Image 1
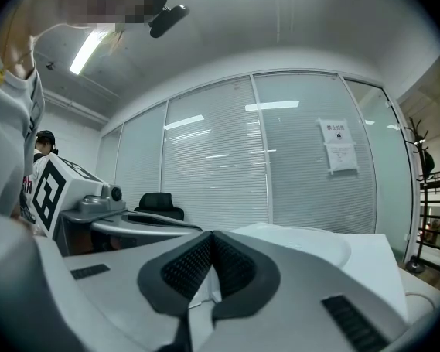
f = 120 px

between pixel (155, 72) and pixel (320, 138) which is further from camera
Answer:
pixel (155, 72)
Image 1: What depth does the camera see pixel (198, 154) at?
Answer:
around 106.3 centimeters
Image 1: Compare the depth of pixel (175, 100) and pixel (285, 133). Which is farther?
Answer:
pixel (175, 100)
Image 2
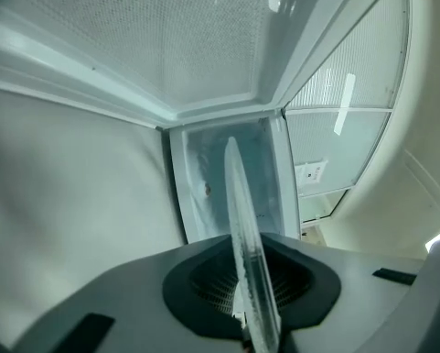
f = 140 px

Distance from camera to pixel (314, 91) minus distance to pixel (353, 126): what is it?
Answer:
around -12.8 centimeters
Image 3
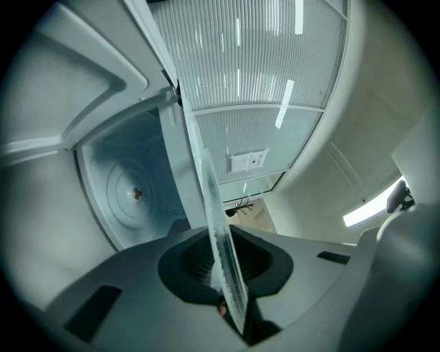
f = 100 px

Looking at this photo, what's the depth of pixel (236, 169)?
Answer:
around 137.4 centimeters
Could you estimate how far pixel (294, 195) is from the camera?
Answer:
around 244.8 centimeters
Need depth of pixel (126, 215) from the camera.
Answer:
around 19.4 centimeters
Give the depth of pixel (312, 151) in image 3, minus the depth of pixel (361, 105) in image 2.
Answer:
72.2 centimeters
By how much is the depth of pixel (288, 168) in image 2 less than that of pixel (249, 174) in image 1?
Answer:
69.6 centimeters
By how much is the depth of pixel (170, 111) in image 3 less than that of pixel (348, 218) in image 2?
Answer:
185.0 centimeters
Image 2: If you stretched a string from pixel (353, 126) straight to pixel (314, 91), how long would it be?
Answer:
around 56.4 centimeters
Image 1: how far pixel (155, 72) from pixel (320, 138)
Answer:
around 250.8 centimeters
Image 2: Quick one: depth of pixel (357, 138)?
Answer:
around 89.8 centimeters
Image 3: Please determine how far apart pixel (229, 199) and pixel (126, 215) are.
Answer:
around 213.1 centimeters
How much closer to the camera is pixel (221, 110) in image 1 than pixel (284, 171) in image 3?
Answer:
69.6 centimeters
